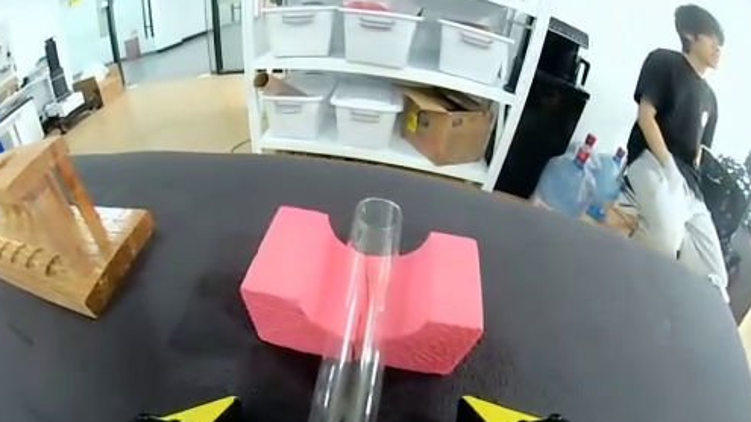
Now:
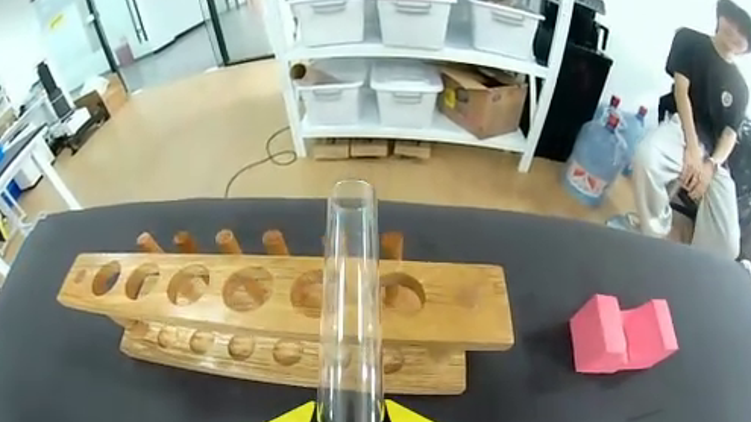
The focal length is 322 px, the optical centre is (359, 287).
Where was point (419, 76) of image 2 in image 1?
[383, 96]
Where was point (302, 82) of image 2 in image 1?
[265, 91]
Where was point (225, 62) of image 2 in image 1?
[217, 71]
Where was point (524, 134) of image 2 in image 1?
[487, 165]
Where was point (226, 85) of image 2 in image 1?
[213, 92]
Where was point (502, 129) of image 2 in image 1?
[463, 158]
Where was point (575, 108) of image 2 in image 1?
[544, 142]
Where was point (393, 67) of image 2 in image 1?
[358, 85]
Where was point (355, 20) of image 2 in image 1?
[322, 33]
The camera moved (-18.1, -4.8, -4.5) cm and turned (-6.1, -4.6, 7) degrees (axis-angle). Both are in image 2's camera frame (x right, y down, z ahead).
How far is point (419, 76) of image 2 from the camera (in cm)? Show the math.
Match in image 1: (383, 96)
Lens distortion: too large to triangulate
Depth ≈ 118.0 cm
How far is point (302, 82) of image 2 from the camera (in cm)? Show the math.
Match in image 1: (265, 91)
Lens distortion: too large to triangulate
Depth ≈ 116.7 cm
